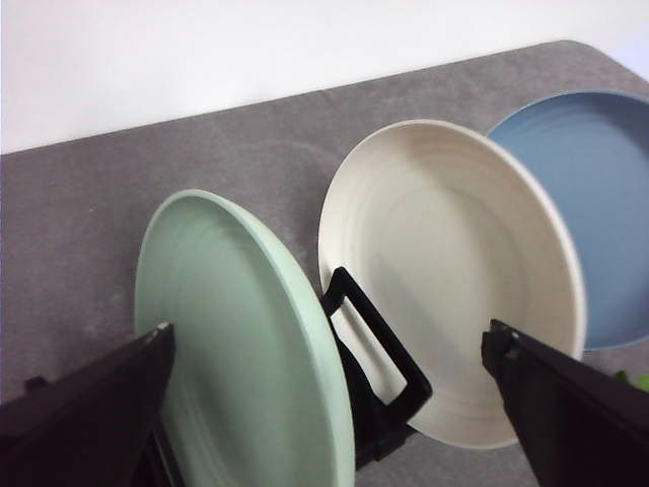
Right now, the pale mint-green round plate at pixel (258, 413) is 12 centimetres from the gripper tips.
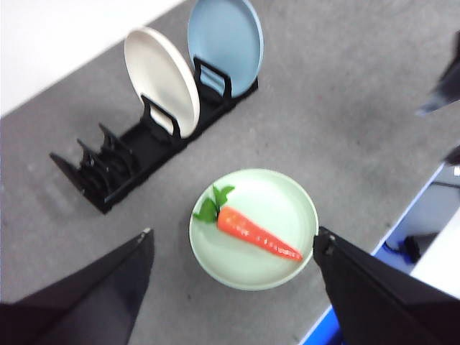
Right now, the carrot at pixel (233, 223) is 38 centimetres from the gripper tips.
